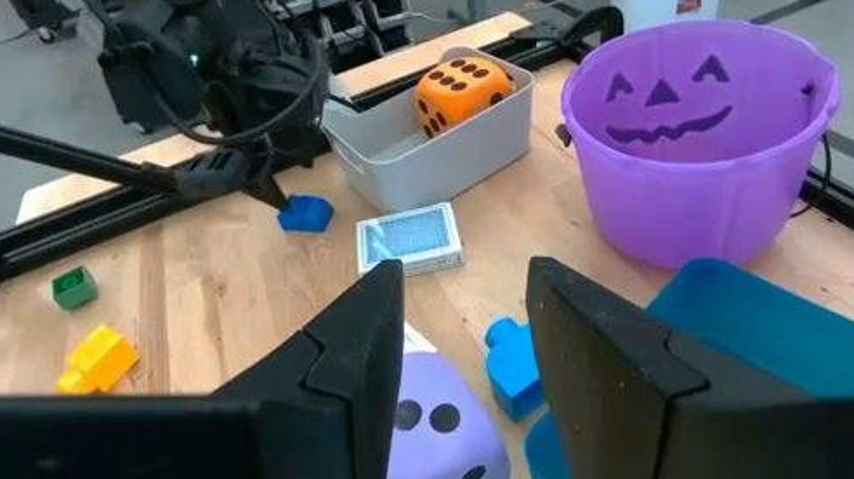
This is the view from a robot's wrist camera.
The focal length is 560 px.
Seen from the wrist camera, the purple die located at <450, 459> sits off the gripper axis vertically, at 17.6 cm down.
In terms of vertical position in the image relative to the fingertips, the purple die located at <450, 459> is further down.
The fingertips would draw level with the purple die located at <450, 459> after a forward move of 12.1 cm.
